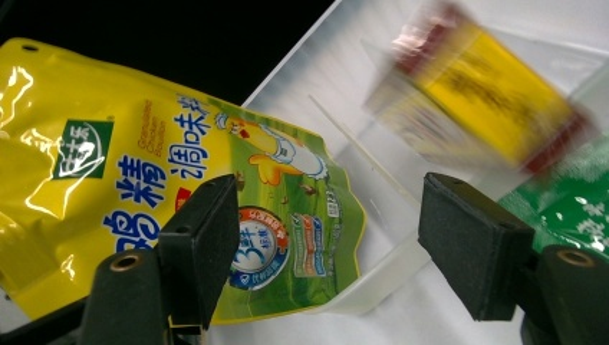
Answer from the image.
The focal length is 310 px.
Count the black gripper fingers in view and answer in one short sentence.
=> There are two black gripper fingers.
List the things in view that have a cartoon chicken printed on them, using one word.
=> Pouch
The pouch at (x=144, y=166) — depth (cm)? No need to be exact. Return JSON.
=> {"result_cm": 15}
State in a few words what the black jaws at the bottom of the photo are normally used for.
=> Gripping and picking up objects
